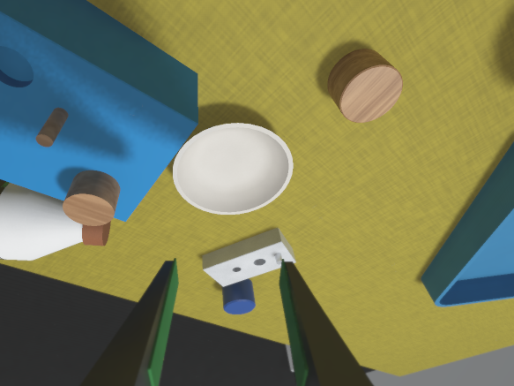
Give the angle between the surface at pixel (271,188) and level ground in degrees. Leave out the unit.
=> 55
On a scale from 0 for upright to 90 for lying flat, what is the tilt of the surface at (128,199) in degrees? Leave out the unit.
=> 90
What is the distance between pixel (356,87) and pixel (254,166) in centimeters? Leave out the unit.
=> 8.7
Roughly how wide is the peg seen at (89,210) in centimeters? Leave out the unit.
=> 2.3
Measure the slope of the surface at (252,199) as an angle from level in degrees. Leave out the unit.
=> 53
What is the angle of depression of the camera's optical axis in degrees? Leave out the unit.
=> 44
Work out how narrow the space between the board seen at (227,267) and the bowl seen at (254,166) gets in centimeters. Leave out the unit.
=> 5.6
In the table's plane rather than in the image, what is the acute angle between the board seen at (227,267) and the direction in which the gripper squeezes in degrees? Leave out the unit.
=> 28
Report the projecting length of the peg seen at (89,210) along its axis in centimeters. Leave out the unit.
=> 1.7
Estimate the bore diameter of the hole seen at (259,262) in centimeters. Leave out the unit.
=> 1.2
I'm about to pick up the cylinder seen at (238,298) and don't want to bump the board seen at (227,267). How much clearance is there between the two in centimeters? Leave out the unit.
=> 1.4
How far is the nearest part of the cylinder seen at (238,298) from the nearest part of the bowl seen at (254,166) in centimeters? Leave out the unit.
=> 13.0
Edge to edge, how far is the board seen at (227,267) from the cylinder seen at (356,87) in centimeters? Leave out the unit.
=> 13.0
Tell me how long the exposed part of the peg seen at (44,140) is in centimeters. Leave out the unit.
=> 2.0
